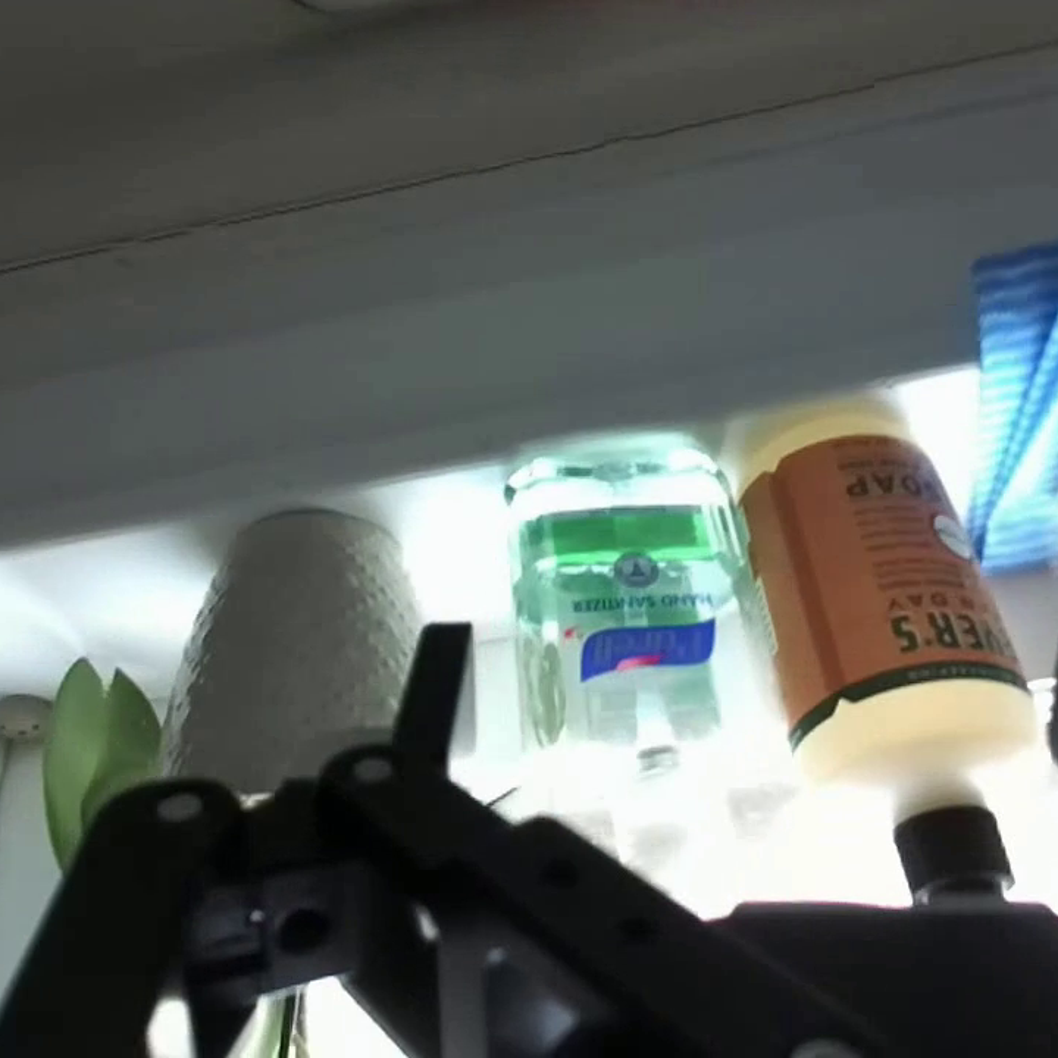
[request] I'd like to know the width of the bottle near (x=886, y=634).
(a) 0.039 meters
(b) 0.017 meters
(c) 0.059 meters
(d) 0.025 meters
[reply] (c)
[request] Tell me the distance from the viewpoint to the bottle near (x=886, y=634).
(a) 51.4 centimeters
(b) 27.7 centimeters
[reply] (b)
